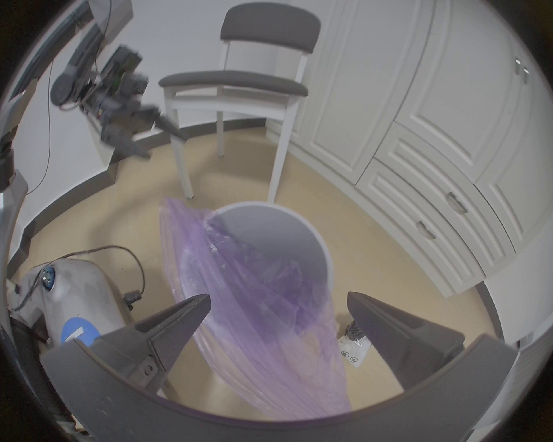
Prompt: Need depth of the spot at (253,132) from the camera. I need it in centimetres.
Response: approx. 112.2 centimeters

Prompt: From the camera, how far is the spot at (325,144)? I need it in centimetres.
Response: approx. 73.6 centimeters

Prompt: How far does the camera sit from the spot at (355,103)? I need it in centimetres.
Response: approx. 51.0 centimeters

Prompt: Compute the norm of the vector from the spot at (253,132) to the spot at (279,244). I need it in centimetres.
Response: approx. 114.8 centimeters

Prompt: The spot at (407,264) to the spot at (198,139), how far? I need it in centimetres.
Response: approx. 146.6 centimeters

